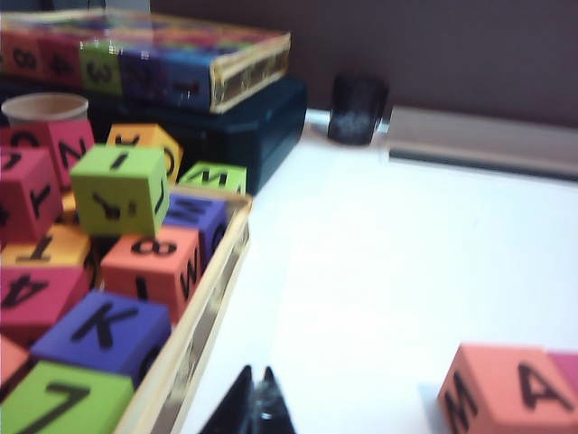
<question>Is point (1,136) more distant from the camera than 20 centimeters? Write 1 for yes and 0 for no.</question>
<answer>1</answer>
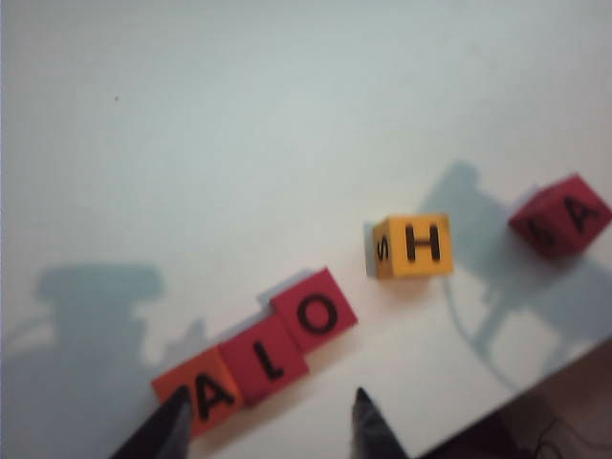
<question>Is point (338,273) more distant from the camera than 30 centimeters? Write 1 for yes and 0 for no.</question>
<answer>1</answer>
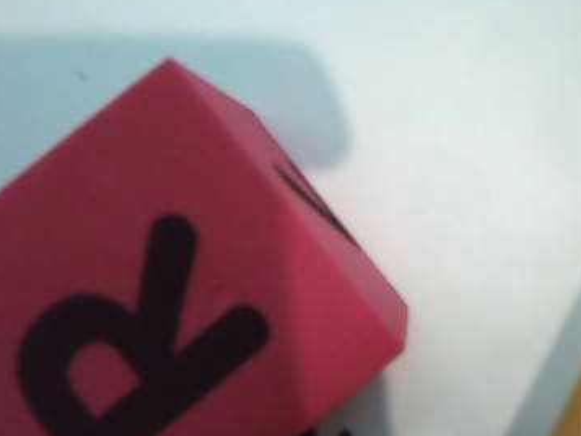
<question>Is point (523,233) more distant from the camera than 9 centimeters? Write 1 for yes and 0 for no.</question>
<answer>1</answer>
